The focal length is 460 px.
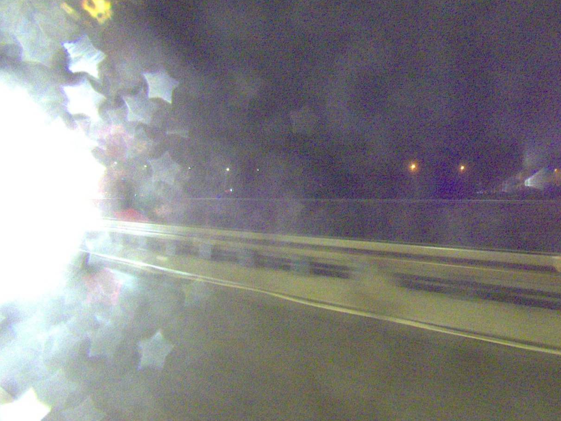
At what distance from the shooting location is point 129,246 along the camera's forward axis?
40.9 ft

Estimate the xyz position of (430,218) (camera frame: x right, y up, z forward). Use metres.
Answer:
(2.89, -0.15, 8.87)

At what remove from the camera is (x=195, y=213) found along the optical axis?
14.8 meters

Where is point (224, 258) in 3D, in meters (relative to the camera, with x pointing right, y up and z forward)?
(-1.18, -0.97, 9.86)

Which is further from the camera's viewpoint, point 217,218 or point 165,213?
point 165,213

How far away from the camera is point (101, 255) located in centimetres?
1169

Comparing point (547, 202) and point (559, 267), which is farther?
point (547, 202)

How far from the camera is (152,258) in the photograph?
10.4 m

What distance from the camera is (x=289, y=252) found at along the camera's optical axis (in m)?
7.34

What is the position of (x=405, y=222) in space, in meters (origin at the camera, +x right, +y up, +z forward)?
(2.52, -0.24, 9.29)

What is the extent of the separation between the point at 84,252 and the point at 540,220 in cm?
1042

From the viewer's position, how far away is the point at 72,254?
39.4 ft

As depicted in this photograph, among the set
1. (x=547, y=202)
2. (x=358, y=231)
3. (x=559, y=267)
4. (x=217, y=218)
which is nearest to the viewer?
(x=559, y=267)

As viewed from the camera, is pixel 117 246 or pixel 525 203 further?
pixel 117 246

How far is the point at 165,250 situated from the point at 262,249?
4.34 m

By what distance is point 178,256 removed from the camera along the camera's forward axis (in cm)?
1025

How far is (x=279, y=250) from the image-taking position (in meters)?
7.59

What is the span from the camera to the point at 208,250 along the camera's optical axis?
31.0 ft

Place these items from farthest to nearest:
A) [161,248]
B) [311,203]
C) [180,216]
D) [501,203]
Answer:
1. [180,216]
2. [161,248]
3. [311,203]
4. [501,203]

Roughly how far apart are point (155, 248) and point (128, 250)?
2.53 feet

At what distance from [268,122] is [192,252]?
866 cm

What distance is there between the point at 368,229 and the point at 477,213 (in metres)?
2.37

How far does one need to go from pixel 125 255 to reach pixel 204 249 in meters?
1.88
